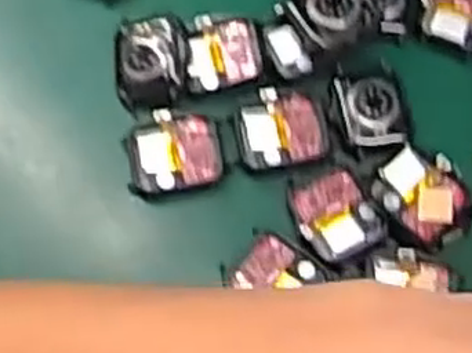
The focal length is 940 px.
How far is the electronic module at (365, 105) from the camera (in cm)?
45.1
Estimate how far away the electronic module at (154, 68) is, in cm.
45.3
